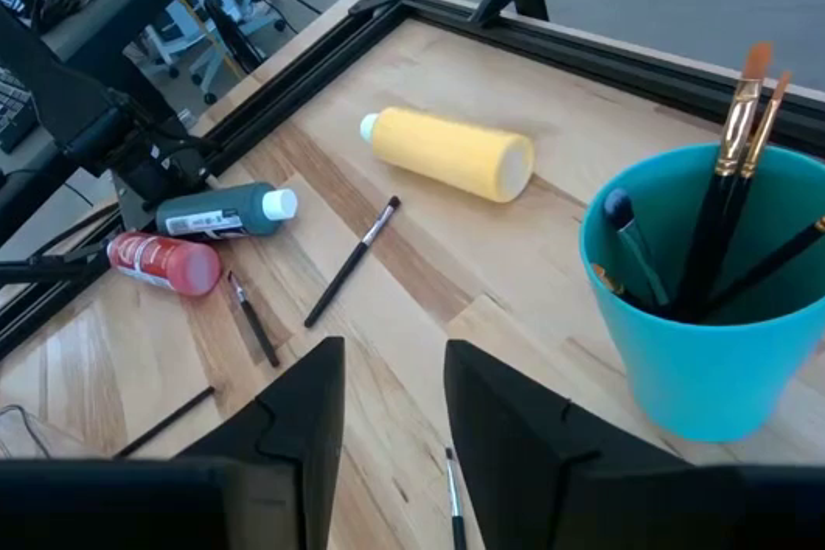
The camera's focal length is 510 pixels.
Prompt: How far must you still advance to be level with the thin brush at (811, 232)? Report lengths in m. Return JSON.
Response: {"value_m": 0.054}

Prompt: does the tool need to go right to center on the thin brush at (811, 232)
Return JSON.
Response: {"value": true}

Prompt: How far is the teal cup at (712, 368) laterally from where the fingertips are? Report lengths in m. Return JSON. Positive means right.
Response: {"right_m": 0.113}

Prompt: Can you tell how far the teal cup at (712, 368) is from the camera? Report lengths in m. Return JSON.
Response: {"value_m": 0.170}

